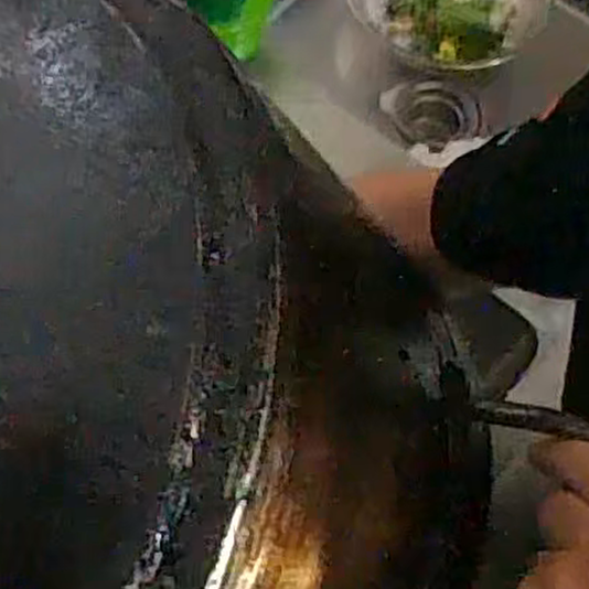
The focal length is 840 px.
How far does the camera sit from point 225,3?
0.64 m

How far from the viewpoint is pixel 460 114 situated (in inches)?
41.24

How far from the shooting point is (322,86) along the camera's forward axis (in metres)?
1.04

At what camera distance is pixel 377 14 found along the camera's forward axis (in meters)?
1.05

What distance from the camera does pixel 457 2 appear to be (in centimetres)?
105.2

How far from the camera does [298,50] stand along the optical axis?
1.03 metres

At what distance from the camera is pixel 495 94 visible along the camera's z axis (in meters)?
1.04

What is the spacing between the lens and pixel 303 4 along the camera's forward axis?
1.05 metres

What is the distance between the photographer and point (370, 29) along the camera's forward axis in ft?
3.43
